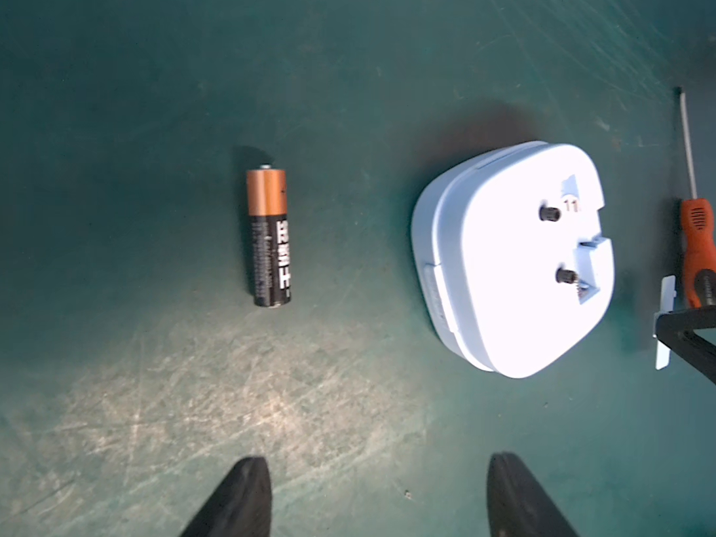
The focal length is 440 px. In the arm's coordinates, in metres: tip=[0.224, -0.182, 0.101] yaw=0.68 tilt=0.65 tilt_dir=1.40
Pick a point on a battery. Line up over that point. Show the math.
Battery: pixel (268, 238)
Going straight down, the gripper lands at: (268, 333)
Offset right in the picture ≈ -0.002 m
Offset up in the picture ≈ 0.036 m
Picture right, in the arm's axes = (cos(yaw), sin(yaw)) = (cos(0.68), sin(0.68)) = (0.778, 0.629)
Picture up, in the arm's axes = (-sin(yaw), cos(yaw)) = (-0.629, 0.778)
Move = offset right * picture right + offset up * picture up = -0.002 * (0.778, 0.629) + 0.036 * (-0.629, 0.778) = (-0.024, 0.027) m
New position = tip + move = (0.224, -0.182) + (-0.024, 0.027) = (0.200, -0.155) m
Distance to move = sqrt((-0.024)^2 + 0.027^2) = 0.036 m
Lined up before the move (within 0.02 m)? 0.036 >= 0.02, so no
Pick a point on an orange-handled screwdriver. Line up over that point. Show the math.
Orange-handled screwdriver: pixel (700, 255)
Going straight down, the gripper lands at: (268, 333)
Offset right in the picture ≈ 0.288 m
Offset up in the picture ≈ 0.009 m
Picture right, in the arm's axes = (cos(yaw), sin(yaw)) = (cos(0.68), sin(0.68)) = (0.778, 0.629)
Picture up, in the arm's axes = (-sin(yaw), cos(yaw)) = (-0.629, 0.778)
Move = offset right * picture right + offset up * picture up = 0.288 * (0.778, 0.629) + 0.009 * (-0.629, 0.778) = (0.218, 0.188) m
New position = tip + move = (0.224, -0.182) + (0.218, 0.188) = (0.442, 0.006) m
Distance to move = sqrt(0.218^2 + 0.188^2) = 0.288 m
Lined up before the move (within 0.02 m)? 0.288 >= 0.02, so no
